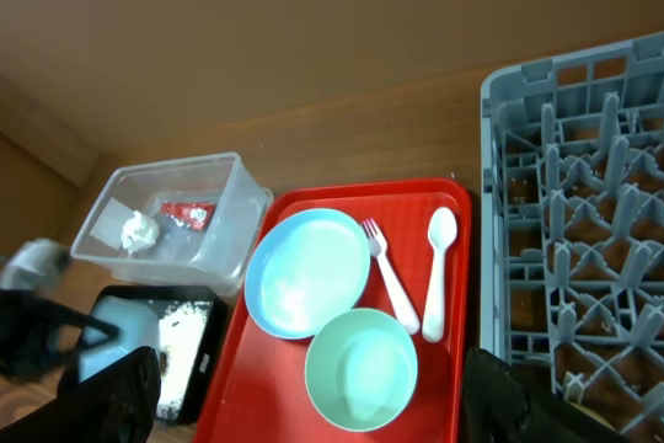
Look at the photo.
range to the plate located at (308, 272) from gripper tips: 0.446 metres.
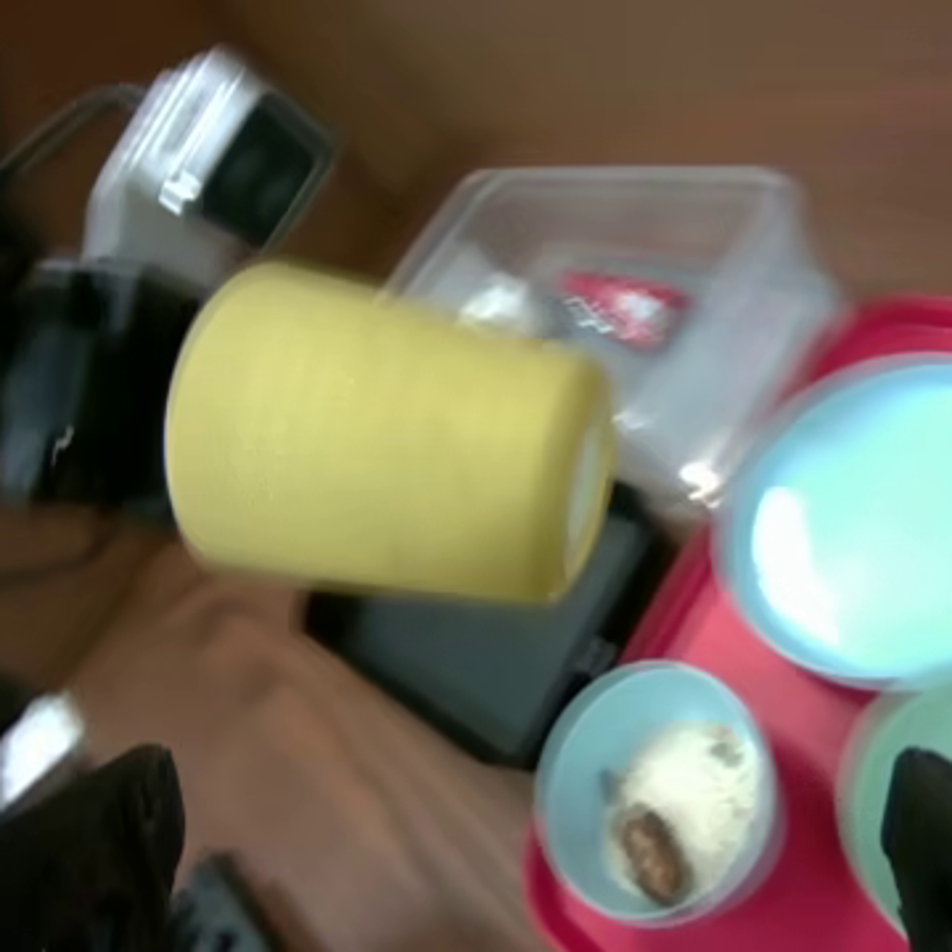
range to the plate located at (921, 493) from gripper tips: 0.405 metres.
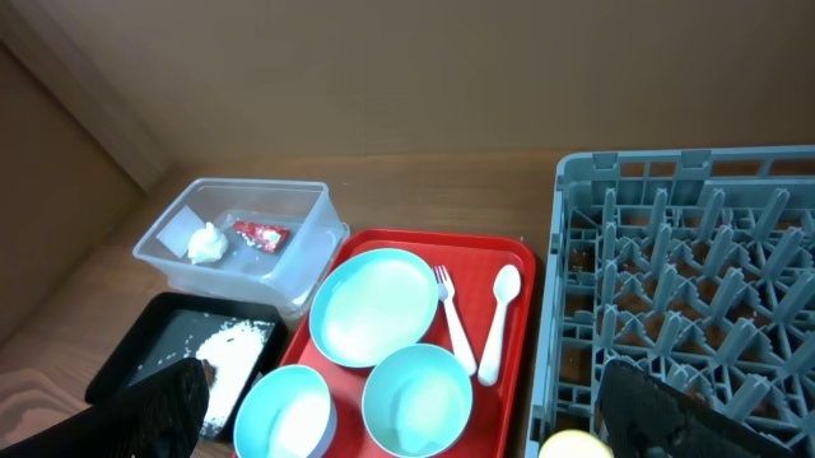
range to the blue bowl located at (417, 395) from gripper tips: 0.414 metres.
